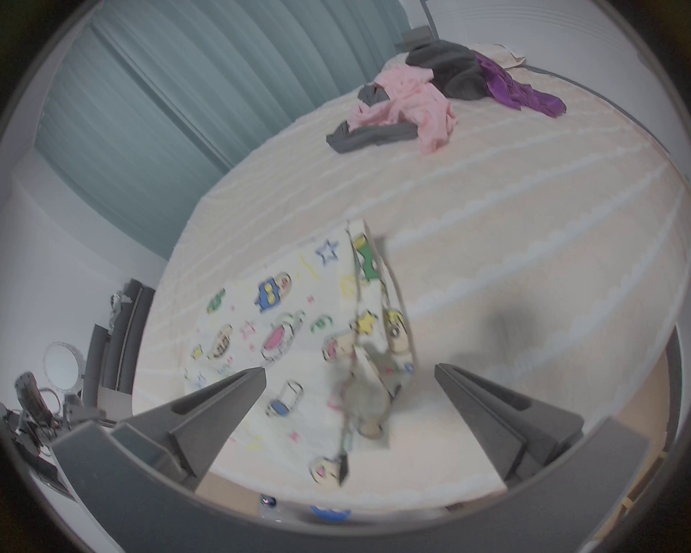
Give me the depth of point 219,320.
a) 38.9 cm b) 65.2 cm c) 23.2 cm d) 13.9 cm
c
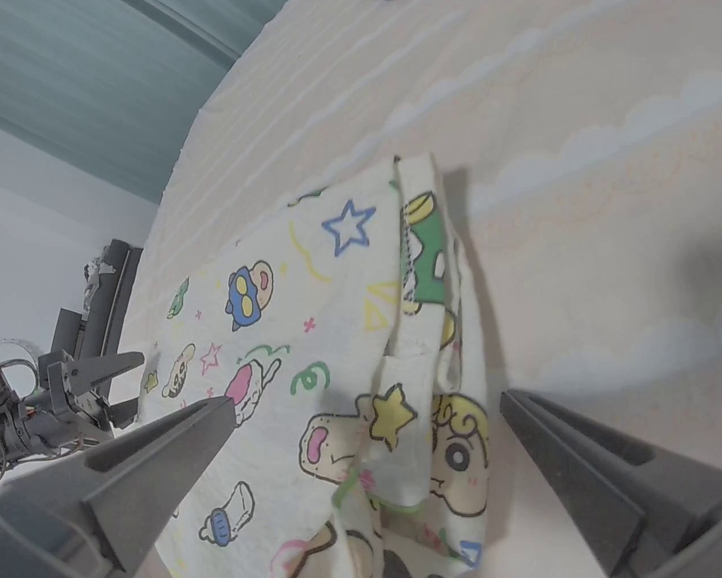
Give me the depth of point 175,374.
a) 21.2 cm b) 38.3 cm c) 11.7 cm d) 6.5 cm
a
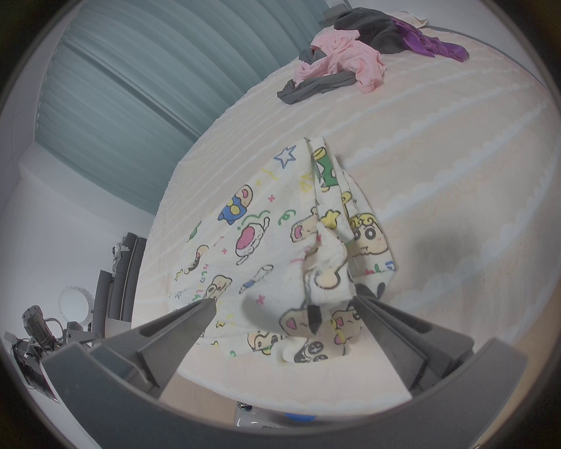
Give me the depth of point 304,141.
a) 15.3 cm b) 10.0 cm c) 23.3 cm
a
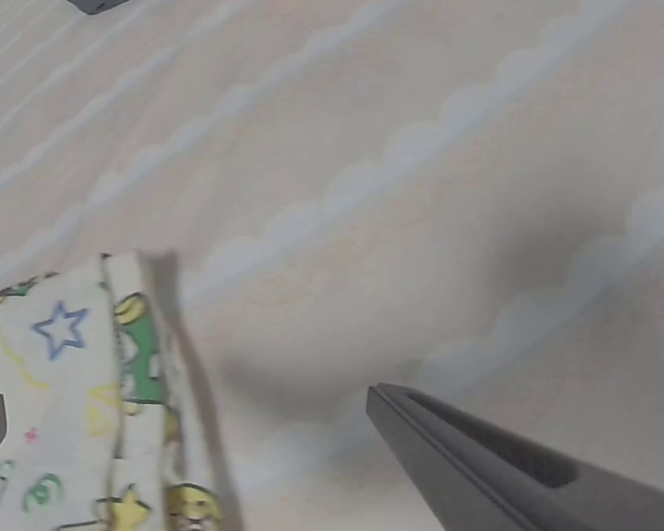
Give me the depth of point 352,100.
a) 65.0 cm b) 34.0 cm c) 17.8 cm
c
